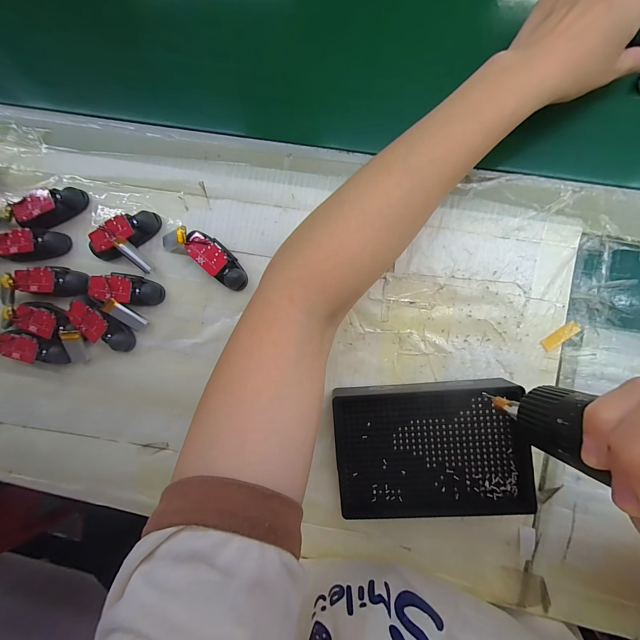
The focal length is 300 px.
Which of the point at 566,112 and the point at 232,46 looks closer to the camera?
the point at 566,112

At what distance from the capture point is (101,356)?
0.883 ft

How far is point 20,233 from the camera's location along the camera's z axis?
25.7 centimetres

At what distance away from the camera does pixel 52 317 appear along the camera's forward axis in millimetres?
254

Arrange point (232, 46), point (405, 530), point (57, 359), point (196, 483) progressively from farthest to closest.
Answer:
point (232, 46) > point (57, 359) > point (405, 530) > point (196, 483)

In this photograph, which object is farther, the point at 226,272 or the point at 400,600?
the point at 226,272

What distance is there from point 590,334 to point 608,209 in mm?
100

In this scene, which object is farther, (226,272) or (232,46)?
(232,46)

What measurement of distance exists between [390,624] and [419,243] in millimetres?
252

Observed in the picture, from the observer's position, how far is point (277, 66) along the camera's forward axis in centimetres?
109.0

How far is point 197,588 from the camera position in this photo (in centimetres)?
9.9

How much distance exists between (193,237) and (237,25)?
4.040 ft

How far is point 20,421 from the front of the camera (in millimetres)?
278

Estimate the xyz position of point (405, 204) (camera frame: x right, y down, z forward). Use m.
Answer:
(0.047, -0.064, 0.163)

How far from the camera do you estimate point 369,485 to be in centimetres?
22.9

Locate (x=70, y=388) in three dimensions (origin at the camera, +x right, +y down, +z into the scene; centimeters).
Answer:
(-23.5, 6.5, 27.8)

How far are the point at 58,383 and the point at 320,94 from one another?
4.310 ft

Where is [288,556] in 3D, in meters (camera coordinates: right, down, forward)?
(-0.013, 0.093, 0.116)

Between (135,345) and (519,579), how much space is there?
37.2 cm

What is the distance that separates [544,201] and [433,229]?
9.1 centimetres

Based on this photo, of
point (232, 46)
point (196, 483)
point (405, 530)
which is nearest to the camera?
point (196, 483)

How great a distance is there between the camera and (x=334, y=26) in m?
1.08

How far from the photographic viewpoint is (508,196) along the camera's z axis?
0.24 metres
